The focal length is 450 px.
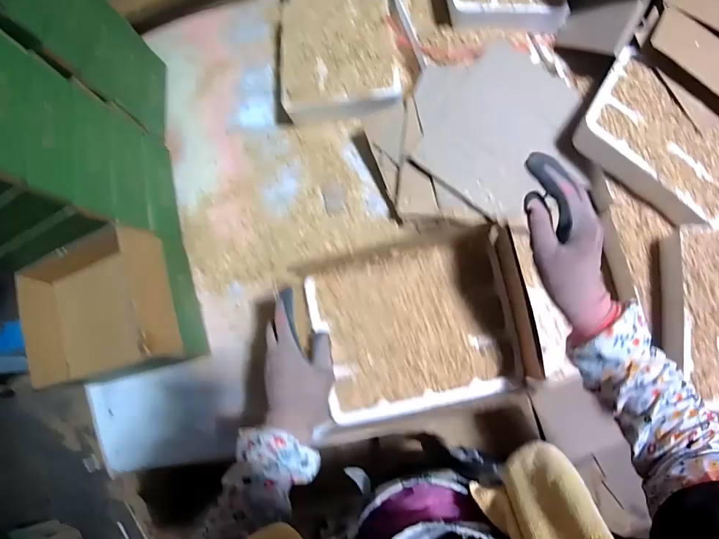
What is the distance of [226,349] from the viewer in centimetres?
66.9

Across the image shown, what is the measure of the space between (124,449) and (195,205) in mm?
444

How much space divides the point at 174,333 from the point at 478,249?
16.52 inches

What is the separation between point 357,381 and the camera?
52.2 cm

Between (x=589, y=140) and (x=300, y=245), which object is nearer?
(x=589, y=140)

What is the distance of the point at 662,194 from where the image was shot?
534 millimetres

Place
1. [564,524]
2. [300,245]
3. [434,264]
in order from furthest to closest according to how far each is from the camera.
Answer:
1. [300,245]
2. [434,264]
3. [564,524]

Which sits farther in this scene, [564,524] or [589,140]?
[589,140]

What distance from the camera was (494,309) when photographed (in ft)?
1.725

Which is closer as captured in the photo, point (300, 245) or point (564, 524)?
point (564, 524)

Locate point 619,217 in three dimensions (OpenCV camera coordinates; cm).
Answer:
(36.5, -7.5, 55.1)

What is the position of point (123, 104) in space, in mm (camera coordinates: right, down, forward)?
(-369, -260, 597)

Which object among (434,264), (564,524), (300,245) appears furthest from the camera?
(300,245)

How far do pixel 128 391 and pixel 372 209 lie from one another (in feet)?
1.688

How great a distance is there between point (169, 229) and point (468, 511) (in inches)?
23.07

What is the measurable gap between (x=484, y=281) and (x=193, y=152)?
1.722 feet

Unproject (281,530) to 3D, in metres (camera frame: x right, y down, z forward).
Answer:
(-0.056, 0.184, 0.274)

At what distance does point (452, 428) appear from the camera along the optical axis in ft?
2.149

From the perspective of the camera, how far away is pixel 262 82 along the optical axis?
0.727m

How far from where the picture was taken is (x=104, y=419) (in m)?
0.674

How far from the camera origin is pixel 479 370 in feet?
1.675

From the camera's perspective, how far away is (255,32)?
2.432 feet

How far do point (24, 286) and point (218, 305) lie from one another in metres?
0.320
